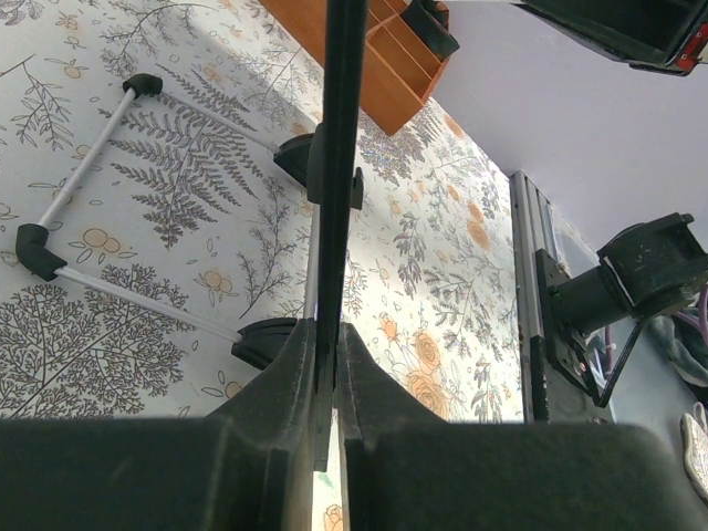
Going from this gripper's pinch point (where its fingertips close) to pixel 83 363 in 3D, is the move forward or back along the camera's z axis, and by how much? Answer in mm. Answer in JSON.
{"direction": "forward", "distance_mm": 39}

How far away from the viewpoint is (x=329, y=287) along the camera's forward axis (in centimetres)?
10.7

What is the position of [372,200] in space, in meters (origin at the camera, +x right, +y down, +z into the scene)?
(0.015, -0.057, 0.419)

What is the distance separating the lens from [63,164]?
22.9 centimetres

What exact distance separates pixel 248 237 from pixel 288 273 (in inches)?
1.32

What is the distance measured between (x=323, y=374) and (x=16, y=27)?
0.273 meters

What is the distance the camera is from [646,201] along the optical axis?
0.781 m

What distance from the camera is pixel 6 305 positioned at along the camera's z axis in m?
0.179

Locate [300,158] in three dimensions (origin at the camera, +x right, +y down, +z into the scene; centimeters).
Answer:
(-4.0, -7.8, 35.0)

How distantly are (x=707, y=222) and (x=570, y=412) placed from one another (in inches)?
8.90

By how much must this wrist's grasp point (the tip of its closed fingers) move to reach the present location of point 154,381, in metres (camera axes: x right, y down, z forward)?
(-0.080, 0.031, 0.056)

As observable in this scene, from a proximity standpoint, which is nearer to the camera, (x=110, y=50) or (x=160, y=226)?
(x=160, y=226)

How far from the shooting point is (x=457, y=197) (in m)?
0.563

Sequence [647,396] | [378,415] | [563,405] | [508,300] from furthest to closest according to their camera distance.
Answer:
[647,396]
[508,300]
[563,405]
[378,415]

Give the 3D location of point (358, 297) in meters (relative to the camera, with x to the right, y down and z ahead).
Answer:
(0.003, 0.022, 0.336)

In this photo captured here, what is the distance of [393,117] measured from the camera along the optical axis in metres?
0.500

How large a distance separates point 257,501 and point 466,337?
0.376 metres

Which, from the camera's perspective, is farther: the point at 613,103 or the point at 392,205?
the point at 613,103

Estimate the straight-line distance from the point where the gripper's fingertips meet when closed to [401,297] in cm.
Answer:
22.7

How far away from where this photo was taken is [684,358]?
768 mm

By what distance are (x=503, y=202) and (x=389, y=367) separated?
1.407 feet

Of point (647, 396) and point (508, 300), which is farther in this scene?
point (647, 396)

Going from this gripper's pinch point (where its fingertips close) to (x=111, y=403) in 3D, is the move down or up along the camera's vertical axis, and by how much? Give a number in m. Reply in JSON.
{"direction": "down", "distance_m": 0.036}

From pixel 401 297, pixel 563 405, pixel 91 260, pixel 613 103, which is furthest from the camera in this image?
pixel 613 103

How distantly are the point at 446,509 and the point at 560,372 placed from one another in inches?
19.53

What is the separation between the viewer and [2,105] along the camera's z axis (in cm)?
22.3

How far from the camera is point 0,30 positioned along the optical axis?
0.244 m
